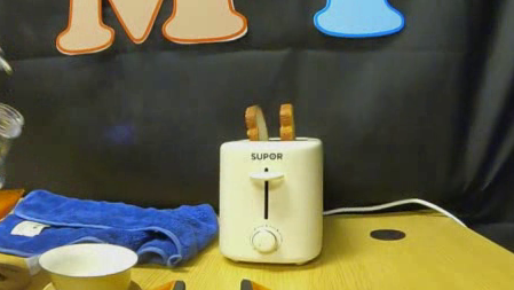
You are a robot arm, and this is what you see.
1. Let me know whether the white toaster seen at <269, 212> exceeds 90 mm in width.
Yes.
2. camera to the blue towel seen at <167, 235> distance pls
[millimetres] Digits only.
436
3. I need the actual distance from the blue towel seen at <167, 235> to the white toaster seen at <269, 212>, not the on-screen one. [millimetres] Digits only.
134
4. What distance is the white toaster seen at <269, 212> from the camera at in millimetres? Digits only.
401
